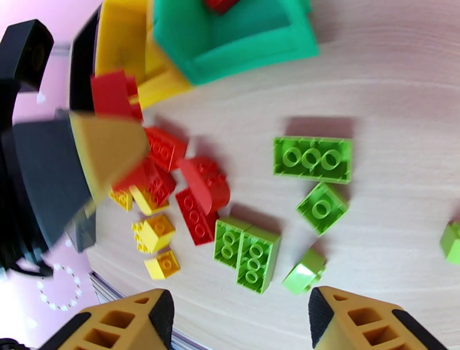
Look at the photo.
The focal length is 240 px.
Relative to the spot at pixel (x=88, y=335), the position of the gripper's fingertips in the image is higher.
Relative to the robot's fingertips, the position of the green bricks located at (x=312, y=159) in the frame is higher.
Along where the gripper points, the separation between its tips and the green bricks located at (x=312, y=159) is 11.3 cm.
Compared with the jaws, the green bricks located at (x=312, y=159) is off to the right.
